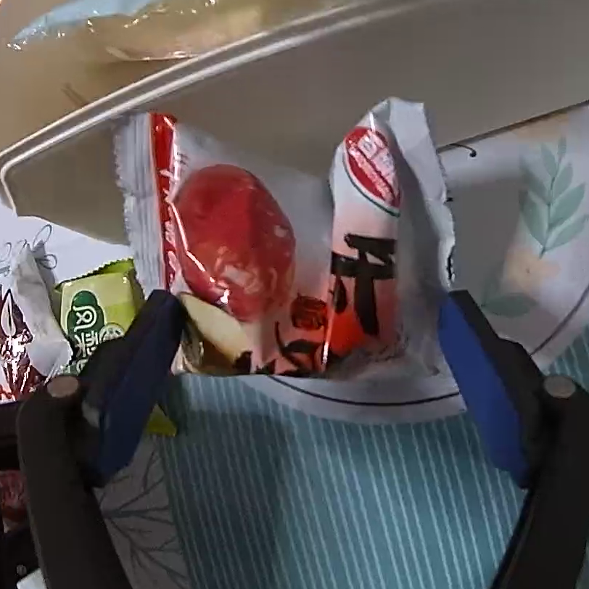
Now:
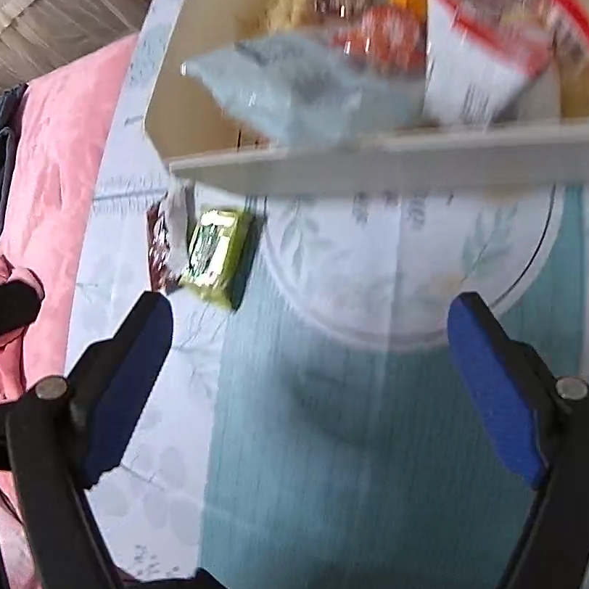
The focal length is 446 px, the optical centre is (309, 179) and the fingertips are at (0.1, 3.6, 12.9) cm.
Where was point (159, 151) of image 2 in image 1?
out of view
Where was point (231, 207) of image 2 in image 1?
[110, 265]
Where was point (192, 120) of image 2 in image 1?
[30, 105]
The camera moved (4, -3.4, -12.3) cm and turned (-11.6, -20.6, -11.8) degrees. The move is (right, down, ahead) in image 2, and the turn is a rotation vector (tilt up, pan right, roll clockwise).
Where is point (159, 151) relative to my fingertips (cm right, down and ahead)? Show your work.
In image 1: out of view, so can't triangulate
Estimated depth: about 27.9 cm
Right of the camera: about -9.8 cm
Down from the camera: about -1.8 cm
From the fingertips = (right, down, depth) - fingertips = (-9.8, -1.8, 27.9) - (0.1, 3.6, 12.9) = (-9.9, -5.4, 15.0) cm
If I closed now, would that point be between the fingertips? no
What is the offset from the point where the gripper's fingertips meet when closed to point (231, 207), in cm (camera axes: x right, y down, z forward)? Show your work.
In image 1: (110, 265)
Lens distortion: large, but it mostly cancels out here
Without the rotation = (110, 265) rotated by (11.6, 20.6, 11.8) degrees = (280, 147)
Disparity in y = 147 - 207 = -60 px
Pixels from centre = 147 - 179 = -32 px
Depth = (focal length * move down - pixels from centre * move ahead) / disparity = (446 * (-3.4) - (-32) * (-12.3)) / (-60) = (-1516.4 - 393.6) / (-60) = -1910 / (-60) = 31.8 cm
Right of the camera: about -5.7 cm
Down from the camera: about 2.1 cm
From the fingertips = (right, down, depth) - fingertips = (-5.7, 2.1, 31.8) - (0.1, 3.6, 12.9) = (-5.8, -1.5, 18.9) cm
If I closed now, would that point be between the fingertips? no
